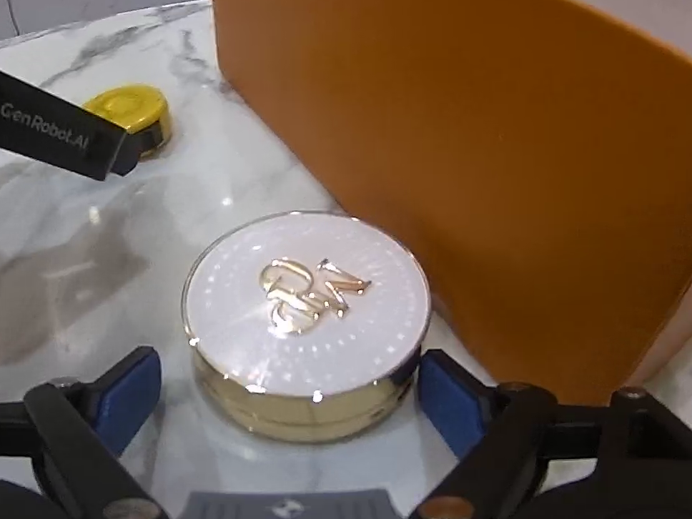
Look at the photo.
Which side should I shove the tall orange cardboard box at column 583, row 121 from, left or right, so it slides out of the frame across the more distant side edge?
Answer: right
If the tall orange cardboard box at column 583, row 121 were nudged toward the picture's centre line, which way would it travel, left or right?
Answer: left
